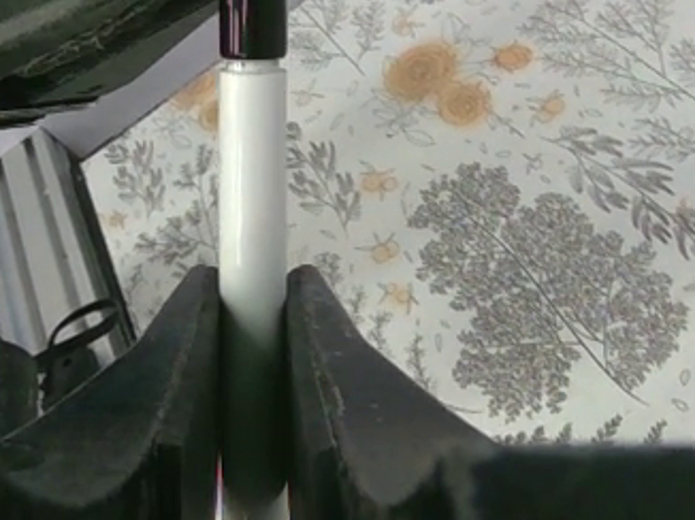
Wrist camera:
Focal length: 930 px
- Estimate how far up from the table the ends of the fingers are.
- I'd estimate 28.7 cm.
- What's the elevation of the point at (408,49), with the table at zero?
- It's 0.0 cm up.
